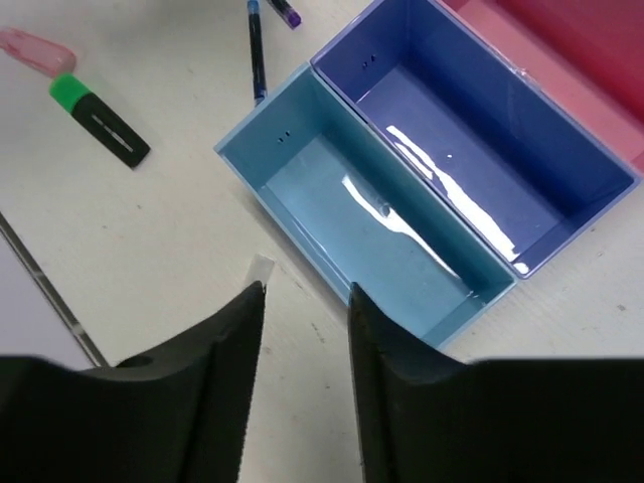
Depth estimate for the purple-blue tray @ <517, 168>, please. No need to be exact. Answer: 26 cm
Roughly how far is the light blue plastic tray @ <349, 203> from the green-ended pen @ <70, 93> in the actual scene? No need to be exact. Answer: 25 cm
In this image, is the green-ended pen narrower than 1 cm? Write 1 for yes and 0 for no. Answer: 0
